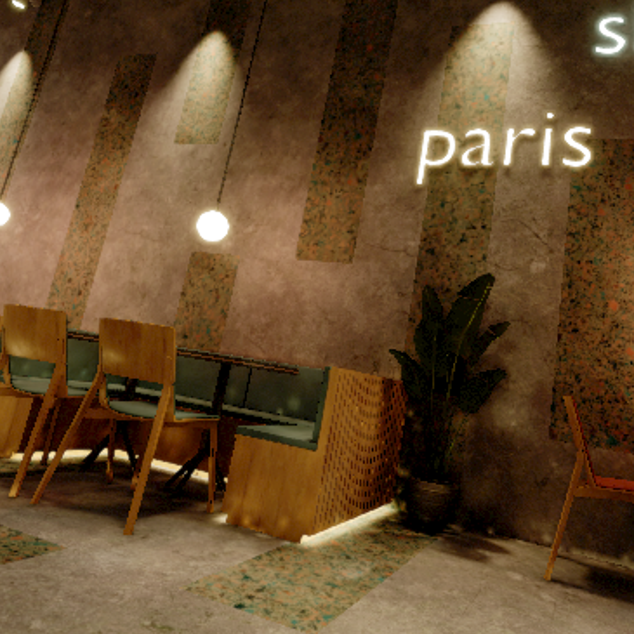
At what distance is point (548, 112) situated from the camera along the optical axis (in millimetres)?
3653

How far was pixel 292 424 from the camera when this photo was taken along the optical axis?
11.7ft

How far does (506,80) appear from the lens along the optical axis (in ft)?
12.6

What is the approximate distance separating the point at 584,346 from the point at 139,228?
12.6 feet

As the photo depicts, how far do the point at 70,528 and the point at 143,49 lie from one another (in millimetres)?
4813

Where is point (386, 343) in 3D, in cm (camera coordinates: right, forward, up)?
(50, 393, -17)

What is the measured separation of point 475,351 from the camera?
11.2 ft

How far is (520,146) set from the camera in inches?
147

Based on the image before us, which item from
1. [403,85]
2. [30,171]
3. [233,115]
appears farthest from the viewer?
[30,171]

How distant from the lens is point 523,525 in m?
3.36

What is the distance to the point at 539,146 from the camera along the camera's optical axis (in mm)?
3662

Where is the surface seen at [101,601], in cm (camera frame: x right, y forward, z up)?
(-62, 182, -82)

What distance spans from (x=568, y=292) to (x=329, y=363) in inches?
68.2

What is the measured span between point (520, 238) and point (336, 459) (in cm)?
194

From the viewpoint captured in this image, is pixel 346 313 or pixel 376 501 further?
pixel 346 313

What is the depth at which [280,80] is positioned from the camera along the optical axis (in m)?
4.76

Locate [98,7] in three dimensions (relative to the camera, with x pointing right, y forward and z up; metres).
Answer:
(-2.37, 6.03, 3.40)

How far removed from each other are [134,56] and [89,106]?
69cm

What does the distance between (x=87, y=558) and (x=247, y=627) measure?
0.71 m

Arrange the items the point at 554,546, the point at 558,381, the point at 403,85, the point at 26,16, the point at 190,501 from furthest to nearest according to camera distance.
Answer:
1. the point at 26,16
2. the point at 403,85
3. the point at 558,381
4. the point at 190,501
5. the point at 554,546

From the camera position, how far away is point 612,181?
11.2 ft

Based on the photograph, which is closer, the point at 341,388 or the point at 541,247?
the point at 341,388

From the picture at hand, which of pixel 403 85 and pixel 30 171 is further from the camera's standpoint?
pixel 30 171
